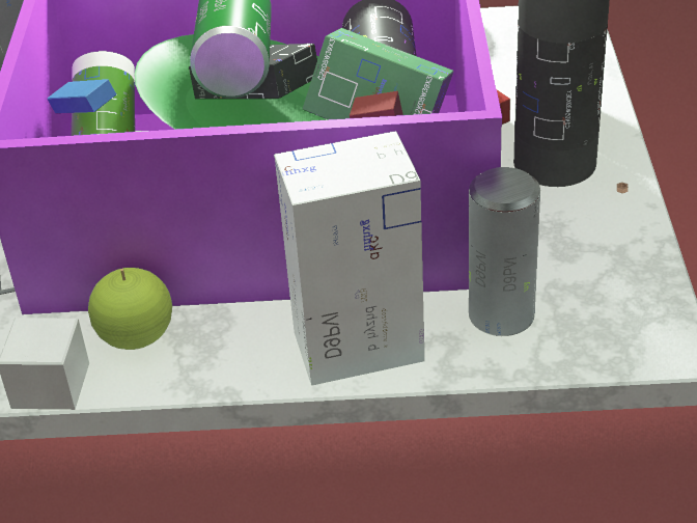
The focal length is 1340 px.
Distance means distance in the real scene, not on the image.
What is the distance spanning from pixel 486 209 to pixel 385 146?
8.9 cm

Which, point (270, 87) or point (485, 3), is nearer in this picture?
point (270, 87)

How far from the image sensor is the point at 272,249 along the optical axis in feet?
3.546

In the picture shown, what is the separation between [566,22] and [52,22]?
1.573 feet

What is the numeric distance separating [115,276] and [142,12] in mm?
324

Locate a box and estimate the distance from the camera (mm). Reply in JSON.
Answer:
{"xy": [370, 75], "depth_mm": 1082}

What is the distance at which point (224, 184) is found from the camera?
1.037m

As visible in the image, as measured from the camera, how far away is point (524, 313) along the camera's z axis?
41.49 inches

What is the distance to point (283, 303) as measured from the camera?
1.113m

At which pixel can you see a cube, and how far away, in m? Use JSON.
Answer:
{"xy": [44, 363], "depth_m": 1.000}

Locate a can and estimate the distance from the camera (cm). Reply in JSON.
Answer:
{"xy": [231, 46], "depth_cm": 110.2}

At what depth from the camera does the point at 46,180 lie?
3.382 feet

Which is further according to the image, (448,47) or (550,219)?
(448,47)

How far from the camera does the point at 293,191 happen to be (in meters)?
0.934

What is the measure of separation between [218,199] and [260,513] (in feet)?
2.501

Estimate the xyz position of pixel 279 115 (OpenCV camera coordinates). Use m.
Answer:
(-0.062, -0.130, 1.193)

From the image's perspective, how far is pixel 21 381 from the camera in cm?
101.3

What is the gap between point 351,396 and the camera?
102.7 centimetres

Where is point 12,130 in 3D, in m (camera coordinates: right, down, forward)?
(-0.274, -0.107, 1.085)

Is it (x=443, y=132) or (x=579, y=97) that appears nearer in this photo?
(x=443, y=132)
